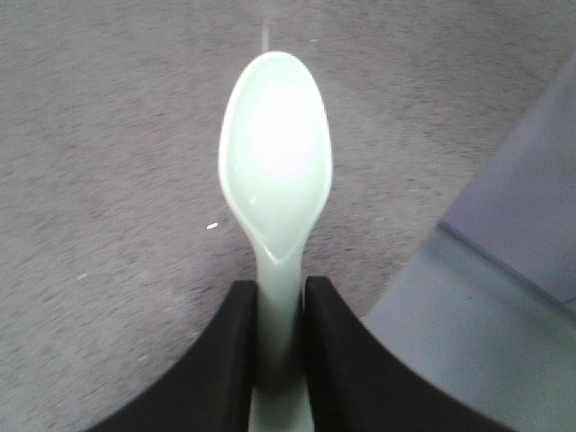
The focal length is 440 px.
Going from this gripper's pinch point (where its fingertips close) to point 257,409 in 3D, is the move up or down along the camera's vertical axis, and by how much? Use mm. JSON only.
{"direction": "down", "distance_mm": 27}

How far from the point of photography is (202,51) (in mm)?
492

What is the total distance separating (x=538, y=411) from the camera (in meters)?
1.084

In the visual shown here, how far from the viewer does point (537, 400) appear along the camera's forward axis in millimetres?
1096

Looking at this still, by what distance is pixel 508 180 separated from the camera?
0.957 m

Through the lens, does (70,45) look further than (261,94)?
Yes

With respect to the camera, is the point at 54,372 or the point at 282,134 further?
the point at 54,372

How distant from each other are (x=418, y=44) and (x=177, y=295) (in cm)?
38.4

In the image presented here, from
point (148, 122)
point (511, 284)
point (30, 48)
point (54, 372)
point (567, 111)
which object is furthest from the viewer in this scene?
point (511, 284)

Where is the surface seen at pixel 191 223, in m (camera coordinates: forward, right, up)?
(0.386, -0.075, -0.024)

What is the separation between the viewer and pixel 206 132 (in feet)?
1.429

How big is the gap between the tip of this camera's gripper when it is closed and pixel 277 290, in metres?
0.005

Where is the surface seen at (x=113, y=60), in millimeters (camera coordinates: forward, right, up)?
(477, -175, 145)

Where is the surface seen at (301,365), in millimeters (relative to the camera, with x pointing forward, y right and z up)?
(124, 6, -47)

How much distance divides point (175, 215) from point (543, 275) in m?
1.020

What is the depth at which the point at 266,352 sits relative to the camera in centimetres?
12.1

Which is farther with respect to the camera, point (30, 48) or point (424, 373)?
point (424, 373)

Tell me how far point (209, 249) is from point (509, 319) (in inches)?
43.37

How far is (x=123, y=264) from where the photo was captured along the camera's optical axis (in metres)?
0.365

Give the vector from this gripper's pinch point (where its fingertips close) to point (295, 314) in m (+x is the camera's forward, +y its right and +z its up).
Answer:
(0.004, 0.005, -0.003)

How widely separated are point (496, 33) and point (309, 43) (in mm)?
224

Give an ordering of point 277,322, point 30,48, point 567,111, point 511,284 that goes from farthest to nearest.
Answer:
point 511,284 > point 567,111 > point 30,48 > point 277,322

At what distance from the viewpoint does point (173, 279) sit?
14.21 inches

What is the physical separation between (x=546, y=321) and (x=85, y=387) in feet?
4.079

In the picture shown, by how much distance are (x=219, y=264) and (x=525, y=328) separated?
1119 millimetres

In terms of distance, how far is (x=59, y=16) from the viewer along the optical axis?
508mm

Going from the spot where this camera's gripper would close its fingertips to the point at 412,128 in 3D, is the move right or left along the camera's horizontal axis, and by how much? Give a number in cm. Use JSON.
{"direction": "right", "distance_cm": 13.6}
